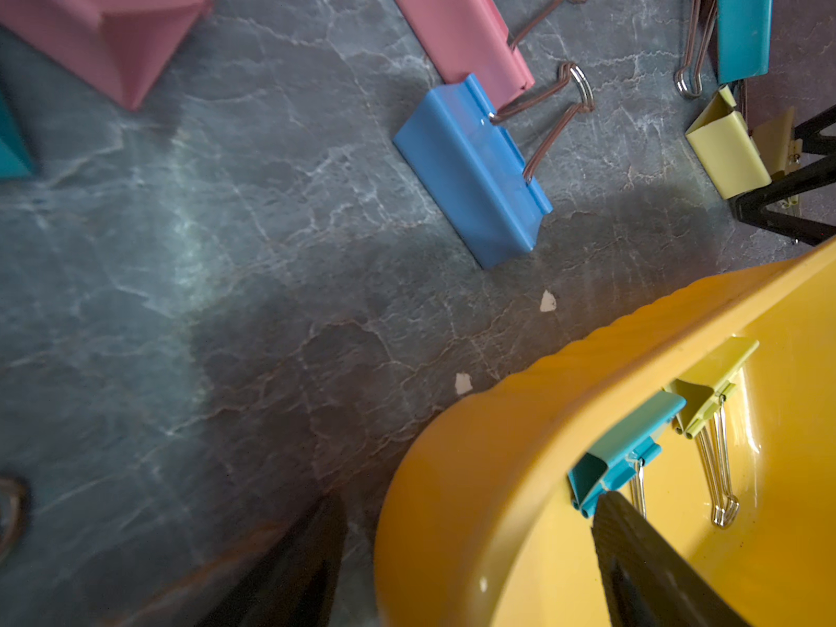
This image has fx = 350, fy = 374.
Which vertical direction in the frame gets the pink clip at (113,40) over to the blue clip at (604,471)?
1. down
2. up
1
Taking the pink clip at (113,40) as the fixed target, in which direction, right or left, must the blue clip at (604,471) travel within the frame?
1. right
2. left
2
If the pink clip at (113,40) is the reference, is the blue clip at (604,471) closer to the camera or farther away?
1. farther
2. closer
1
